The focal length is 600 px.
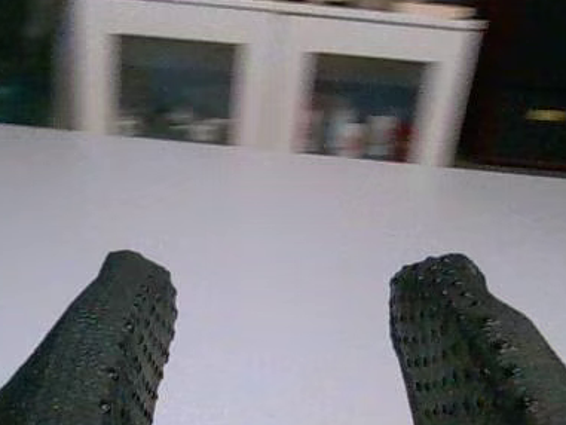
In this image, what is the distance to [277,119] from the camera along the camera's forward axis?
108.5cm

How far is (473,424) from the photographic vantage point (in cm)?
7.4

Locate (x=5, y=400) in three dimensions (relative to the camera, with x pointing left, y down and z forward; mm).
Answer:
(30, 20, 62)

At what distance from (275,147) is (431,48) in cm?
31.8

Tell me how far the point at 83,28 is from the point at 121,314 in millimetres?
1020

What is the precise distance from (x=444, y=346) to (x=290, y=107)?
101.6 centimetres

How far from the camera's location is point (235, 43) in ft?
3.387

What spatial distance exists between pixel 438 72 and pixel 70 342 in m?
1.085

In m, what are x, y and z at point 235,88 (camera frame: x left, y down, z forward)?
(0.087, -0.218, 1.064)

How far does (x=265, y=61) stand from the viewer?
1.046 m

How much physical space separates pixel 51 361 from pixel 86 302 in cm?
1.3

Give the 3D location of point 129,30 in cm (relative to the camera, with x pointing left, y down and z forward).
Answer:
(25.9, -30.5, 100.2)

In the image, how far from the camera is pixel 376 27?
1.045 meters

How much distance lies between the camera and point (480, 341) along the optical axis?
0.075 metres

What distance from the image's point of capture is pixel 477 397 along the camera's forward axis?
73 mm

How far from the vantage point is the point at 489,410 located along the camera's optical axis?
70mm

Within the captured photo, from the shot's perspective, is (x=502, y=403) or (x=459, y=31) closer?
(x=502, y=403)

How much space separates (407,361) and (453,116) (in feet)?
3.522

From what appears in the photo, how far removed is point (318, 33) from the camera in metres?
1.039
